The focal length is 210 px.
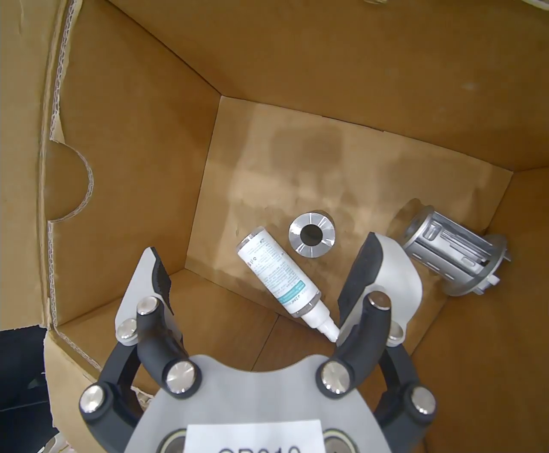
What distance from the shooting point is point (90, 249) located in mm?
162

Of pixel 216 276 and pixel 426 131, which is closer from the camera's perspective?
pixel 426 131

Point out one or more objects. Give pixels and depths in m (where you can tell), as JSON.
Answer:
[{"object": "small metal ring-shaped cylinder", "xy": [311, 235]}, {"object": "larger ribbed metal cylinder", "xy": [457, 253], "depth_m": 0.146}, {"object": "white tube", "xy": [280, 278], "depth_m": 0.202}]

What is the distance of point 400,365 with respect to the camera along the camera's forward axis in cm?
7.5

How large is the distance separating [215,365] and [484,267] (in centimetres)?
18.8

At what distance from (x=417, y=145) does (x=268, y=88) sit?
0.143 meters

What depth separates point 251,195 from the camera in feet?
0.784

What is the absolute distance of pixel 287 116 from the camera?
21.2 cm

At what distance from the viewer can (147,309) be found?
7.6cm

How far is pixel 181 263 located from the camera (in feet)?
0.904

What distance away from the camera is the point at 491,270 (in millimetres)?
132

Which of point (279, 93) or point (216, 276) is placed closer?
point (279, 93)

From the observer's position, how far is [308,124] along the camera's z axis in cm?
20.7

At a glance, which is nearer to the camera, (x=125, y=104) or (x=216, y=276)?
(x=125, y=104)

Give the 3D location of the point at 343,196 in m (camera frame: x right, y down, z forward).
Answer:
(0.076, -0.029, 0.208)

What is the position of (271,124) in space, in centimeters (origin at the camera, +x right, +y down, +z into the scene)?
(0.4, -10.8, 21.9)

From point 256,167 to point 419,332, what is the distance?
0.240 metres

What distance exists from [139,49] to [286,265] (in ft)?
0.675
